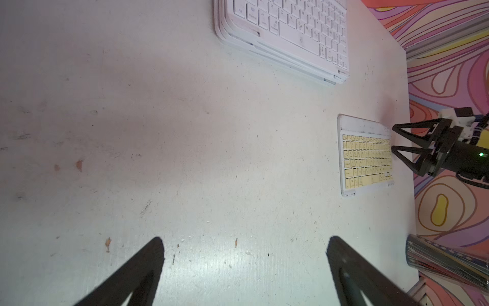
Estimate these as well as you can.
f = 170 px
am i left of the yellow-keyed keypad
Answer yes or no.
Yes

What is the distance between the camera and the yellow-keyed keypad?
379 millimetres

